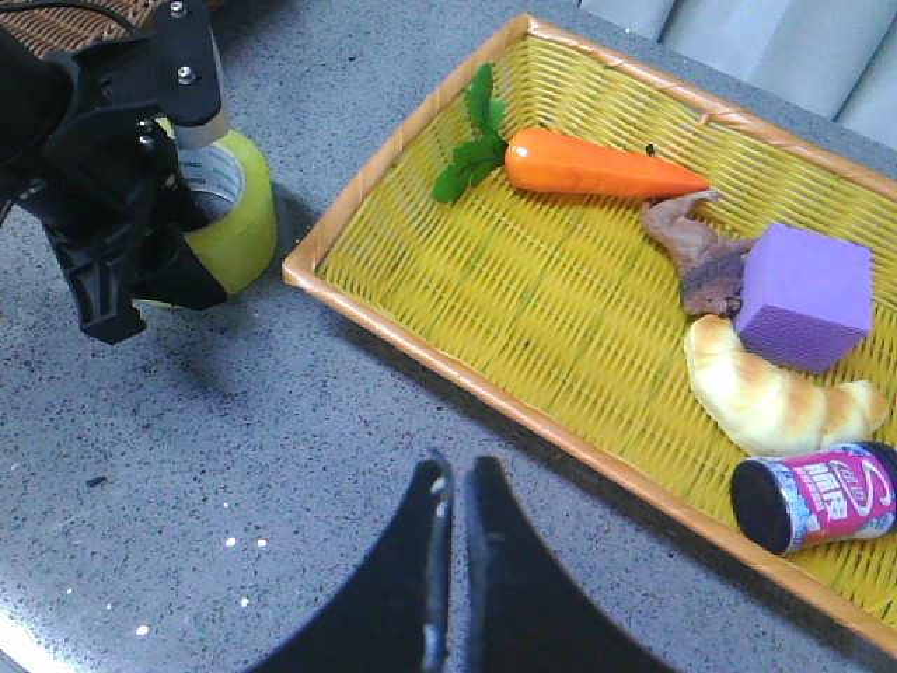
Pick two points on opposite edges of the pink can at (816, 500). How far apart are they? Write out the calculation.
Real size ≈ 4.2 cm
Endpoints: (810, 454), (823, 541)
Size in the image = √((823 - 810)² + (541 - 454)²) = 88 px
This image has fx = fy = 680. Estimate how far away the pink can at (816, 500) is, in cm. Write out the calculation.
Depth = focal length · real size / size in the image = 680 · 4.2 / 88 = 32.5 cm
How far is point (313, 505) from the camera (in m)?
0.360
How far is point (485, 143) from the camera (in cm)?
44.9
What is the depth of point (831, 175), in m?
0.449
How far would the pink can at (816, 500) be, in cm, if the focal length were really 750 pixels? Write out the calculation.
Depth = focal length · real size / size in the image = 750 · 4.2 / 88 = 35.8 cm
